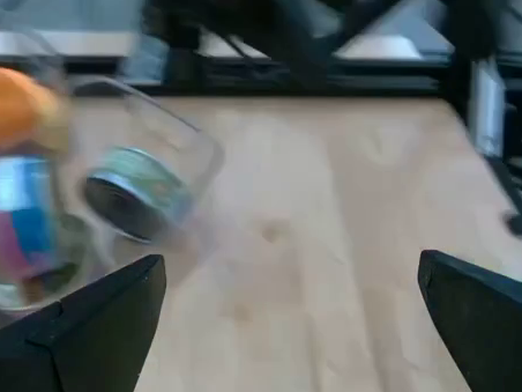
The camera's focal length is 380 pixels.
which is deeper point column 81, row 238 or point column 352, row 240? Point column 352, row 240.
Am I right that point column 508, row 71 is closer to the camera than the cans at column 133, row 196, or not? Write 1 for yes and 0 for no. 0
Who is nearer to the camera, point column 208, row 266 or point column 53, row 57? Point column 208, row 266.
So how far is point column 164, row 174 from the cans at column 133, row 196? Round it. About 3 centimetres.
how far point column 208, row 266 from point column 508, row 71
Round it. About 50 centimetres.
